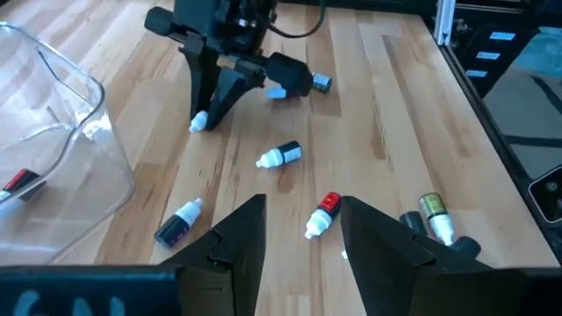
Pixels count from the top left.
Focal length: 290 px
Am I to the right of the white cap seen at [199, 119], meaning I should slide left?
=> yes
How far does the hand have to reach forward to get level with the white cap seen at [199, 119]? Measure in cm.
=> The white cap seen at [199, 119] is 21.1 centimetres ahead.
